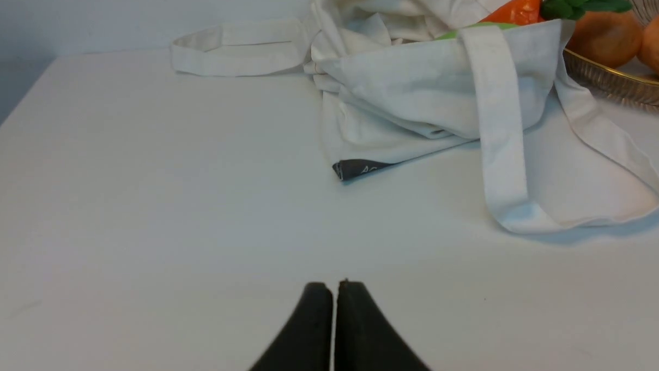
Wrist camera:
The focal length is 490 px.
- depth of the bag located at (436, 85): 361 mm
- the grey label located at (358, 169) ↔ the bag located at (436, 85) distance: 83 mm
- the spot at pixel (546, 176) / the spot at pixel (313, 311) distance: 304 mm
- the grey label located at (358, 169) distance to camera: 363 mm
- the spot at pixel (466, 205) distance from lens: 338 mm
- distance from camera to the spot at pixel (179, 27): 561 mm
